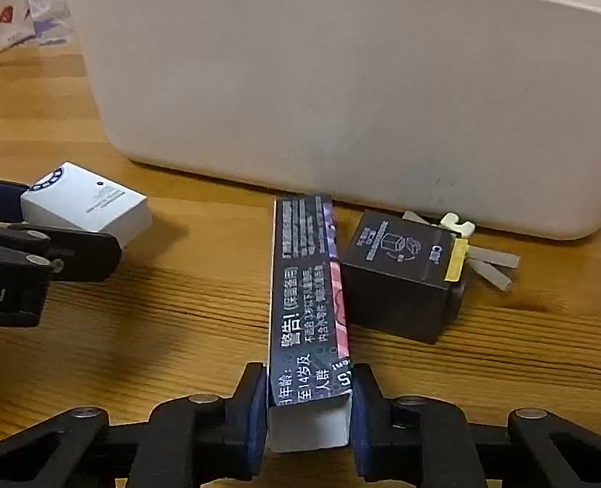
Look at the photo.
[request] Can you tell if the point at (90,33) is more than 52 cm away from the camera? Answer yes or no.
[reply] no
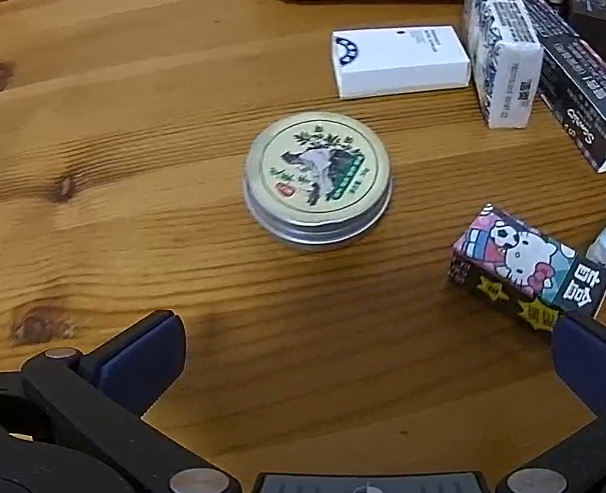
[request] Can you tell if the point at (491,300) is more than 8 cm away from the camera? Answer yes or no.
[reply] yes
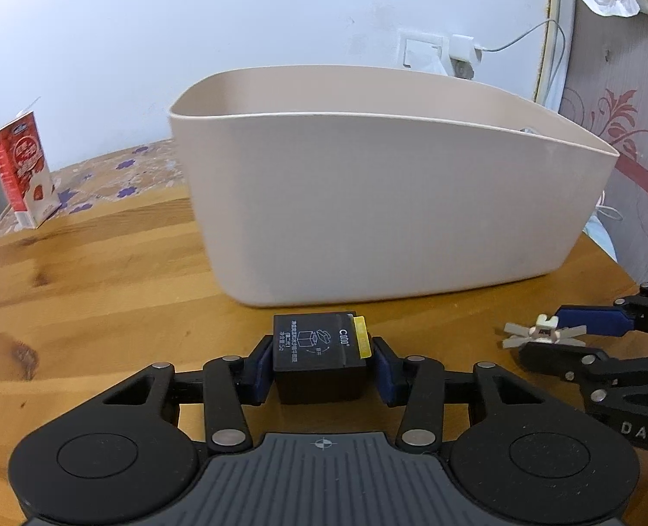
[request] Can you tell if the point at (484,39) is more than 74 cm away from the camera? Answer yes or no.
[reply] no
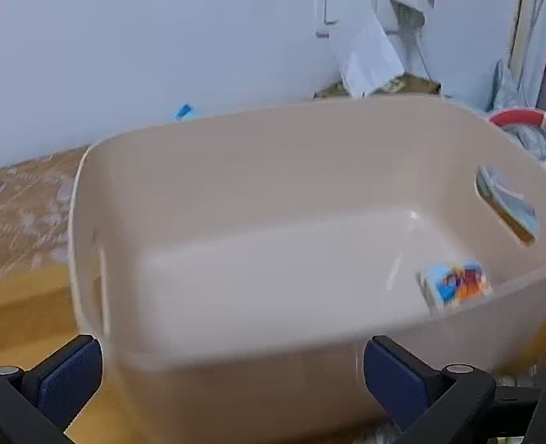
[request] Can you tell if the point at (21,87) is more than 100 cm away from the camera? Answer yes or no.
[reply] no
